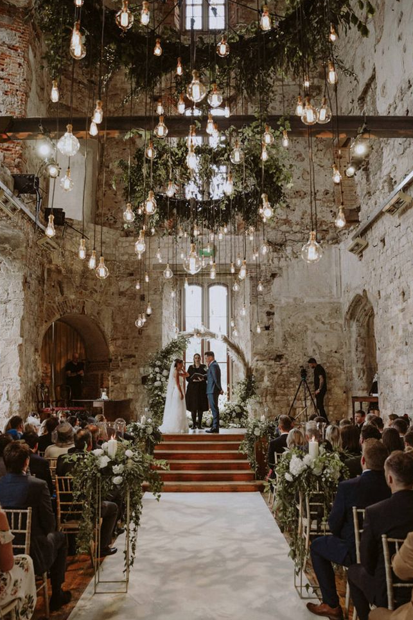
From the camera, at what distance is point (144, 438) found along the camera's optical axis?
8.74m

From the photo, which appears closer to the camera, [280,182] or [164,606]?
[164,606]

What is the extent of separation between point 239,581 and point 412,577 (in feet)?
7.81

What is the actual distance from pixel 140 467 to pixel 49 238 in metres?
7.61

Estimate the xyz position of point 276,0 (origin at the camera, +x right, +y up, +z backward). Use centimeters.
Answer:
(186, 821, -1311)

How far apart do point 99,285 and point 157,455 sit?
5.43m

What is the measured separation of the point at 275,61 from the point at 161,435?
6.54 m

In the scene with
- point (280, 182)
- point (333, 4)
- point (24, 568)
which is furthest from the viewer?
point (280, 182)

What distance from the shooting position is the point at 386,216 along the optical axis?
31.7 feet

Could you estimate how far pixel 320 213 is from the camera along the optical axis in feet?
46.5

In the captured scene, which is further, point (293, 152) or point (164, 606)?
point (293, 152)

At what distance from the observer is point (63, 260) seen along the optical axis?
1184 cm

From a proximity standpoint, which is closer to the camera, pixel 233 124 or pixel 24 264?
pixel 233 124

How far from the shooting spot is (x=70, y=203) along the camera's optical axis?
13525 mm

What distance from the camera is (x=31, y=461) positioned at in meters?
4.35

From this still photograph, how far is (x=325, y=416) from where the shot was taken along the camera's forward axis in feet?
42.6

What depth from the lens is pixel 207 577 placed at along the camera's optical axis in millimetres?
4242

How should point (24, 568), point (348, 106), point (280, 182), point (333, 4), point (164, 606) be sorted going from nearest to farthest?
point (24, 568) < point (164, 606) < point (333, 4) < point (280, 182) < point (348, 106)

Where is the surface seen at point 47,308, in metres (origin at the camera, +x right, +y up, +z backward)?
(-3.72, 0.04, -11.35)

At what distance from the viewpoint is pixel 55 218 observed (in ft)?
36.1

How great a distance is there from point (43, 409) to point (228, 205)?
5755 mm

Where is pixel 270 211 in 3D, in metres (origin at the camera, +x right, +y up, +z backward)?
(0.78, 1.19, -5.93)

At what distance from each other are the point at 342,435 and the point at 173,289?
9.84 metres
